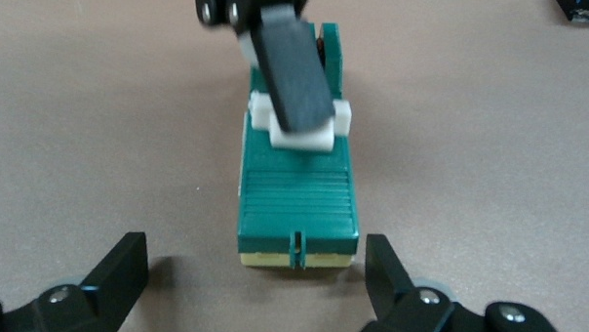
Centering the tool tip on the load switch at (297, 191) calls for a sideways translation of 1.7 centimeters to the right.
Along the camera's viewing axis, the white toggle at (302, 140) is 14.5 centimeters out.
The sideways correction needed to align the end effector with the white toggle at (302, 140) is 1.9 centimeters to the right.
